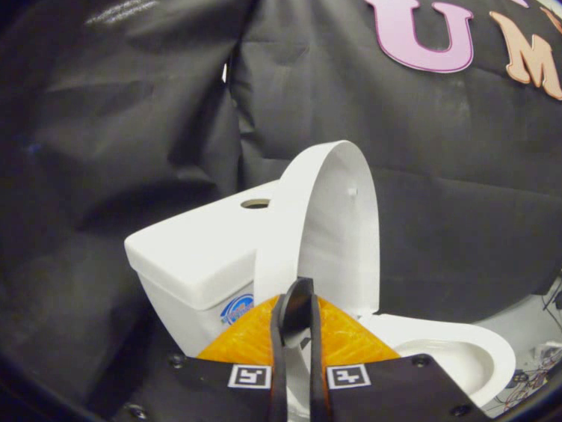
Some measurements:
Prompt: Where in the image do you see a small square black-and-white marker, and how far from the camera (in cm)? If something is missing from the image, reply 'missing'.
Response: (249,376), 6.4cm

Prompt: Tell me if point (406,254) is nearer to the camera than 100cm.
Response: Yes.

